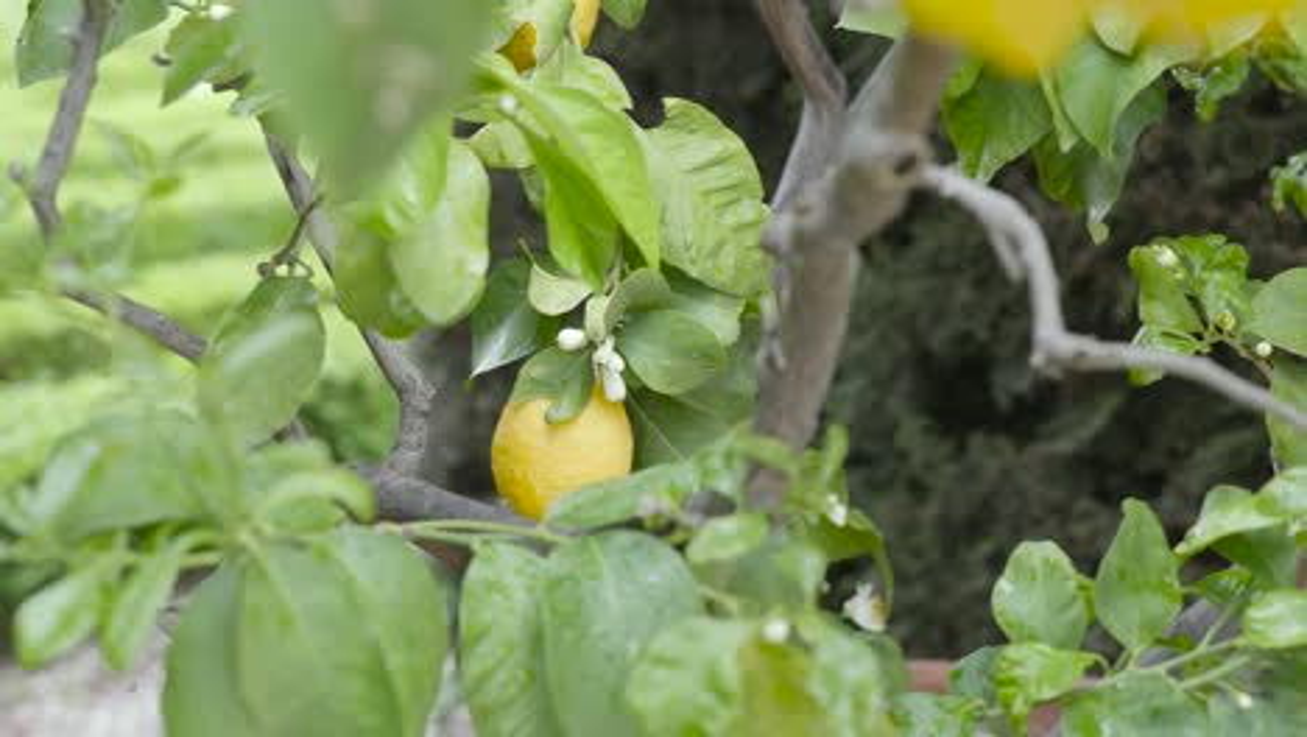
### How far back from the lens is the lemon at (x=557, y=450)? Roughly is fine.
127 centimeters

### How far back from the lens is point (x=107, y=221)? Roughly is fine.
94 centimeters

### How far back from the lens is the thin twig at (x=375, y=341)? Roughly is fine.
144 centimeters

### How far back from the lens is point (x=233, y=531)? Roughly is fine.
94 centimeters

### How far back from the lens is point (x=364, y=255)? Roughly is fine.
109 centimeters

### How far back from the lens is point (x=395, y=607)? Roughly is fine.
97 centimeters

